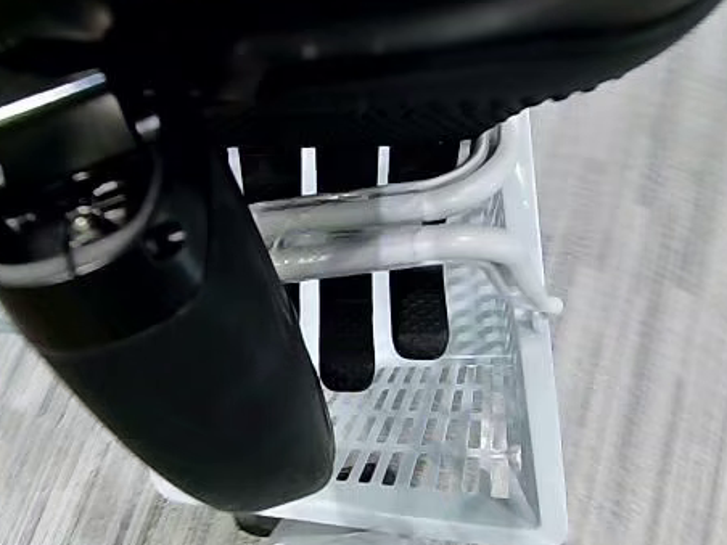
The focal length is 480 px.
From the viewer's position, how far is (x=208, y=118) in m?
0.05

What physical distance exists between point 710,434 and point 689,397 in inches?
1.74

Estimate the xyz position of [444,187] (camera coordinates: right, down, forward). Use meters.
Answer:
(0.017, -0.018, 0.106)

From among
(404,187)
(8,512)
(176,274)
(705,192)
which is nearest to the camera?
(176,274)

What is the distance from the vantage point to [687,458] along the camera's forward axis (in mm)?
573

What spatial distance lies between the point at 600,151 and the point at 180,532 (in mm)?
713

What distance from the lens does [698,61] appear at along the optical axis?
0.71m

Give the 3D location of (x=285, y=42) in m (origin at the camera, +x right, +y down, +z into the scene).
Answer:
(-0.008, -0.022, 0.048)

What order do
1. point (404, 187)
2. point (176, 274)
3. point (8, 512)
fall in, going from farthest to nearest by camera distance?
1. point (8, 512)
2. point (404, 187)
3. point (176, 274)

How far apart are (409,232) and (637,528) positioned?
1.990 feet

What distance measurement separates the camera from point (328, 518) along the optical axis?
267mm

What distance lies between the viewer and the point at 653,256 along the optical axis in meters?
0.64

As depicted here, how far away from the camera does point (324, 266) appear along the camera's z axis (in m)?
0.10

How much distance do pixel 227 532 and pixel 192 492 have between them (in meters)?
0.58

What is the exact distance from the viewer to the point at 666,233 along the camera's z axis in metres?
0.64

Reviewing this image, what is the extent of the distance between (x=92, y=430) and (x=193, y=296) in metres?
0.67

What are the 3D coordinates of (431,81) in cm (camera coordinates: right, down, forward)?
(0.7, -2.1, 5.6)

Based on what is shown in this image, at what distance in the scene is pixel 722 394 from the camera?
0.59 meters

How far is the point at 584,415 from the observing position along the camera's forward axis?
0.58 m

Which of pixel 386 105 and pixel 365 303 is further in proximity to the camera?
pixel 365 303

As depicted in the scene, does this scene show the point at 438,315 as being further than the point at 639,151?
No

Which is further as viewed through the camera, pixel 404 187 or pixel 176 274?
pixel 404 187

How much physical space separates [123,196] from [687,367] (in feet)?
2.27
